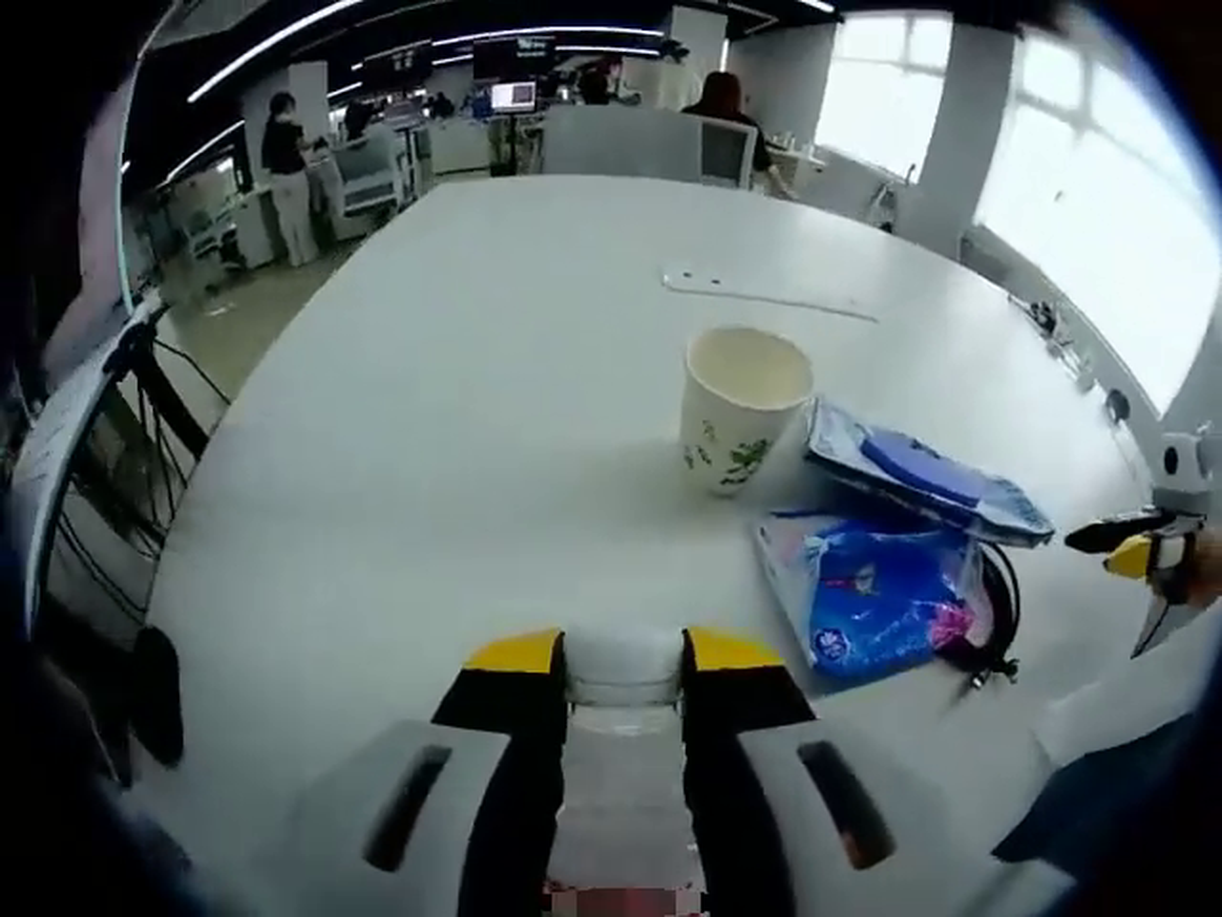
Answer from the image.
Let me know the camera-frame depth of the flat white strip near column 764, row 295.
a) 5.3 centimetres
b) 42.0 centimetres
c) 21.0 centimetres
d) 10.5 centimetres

b) 42.0 centimetres

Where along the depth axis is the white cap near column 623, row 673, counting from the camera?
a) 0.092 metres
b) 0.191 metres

a) 0.092 metres

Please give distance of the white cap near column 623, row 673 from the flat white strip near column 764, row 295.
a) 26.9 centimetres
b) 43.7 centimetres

b) 43.7 centimetres

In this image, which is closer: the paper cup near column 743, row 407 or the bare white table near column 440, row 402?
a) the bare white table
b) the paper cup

b) the paper cup

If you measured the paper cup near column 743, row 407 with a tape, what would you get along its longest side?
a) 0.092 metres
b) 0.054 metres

a) 0.092 metres

